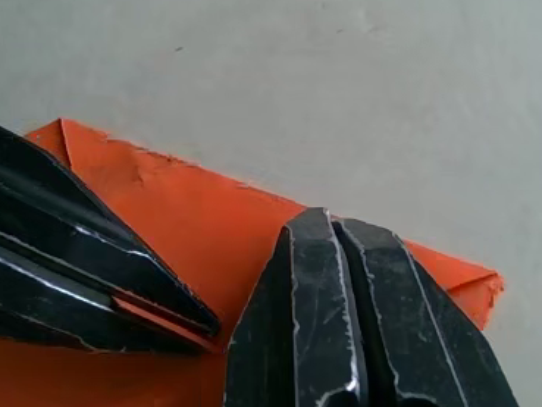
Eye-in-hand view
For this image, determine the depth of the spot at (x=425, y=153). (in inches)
Approx. 4.8 inches.
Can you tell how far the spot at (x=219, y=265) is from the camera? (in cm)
Approx. 10.7 centimeters.
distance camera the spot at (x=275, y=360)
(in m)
Approx. 0.064 meters.
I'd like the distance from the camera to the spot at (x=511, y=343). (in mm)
Approx. 98 millimeters.
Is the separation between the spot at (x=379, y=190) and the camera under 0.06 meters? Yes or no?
No.
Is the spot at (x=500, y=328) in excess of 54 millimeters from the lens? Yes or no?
Yes.
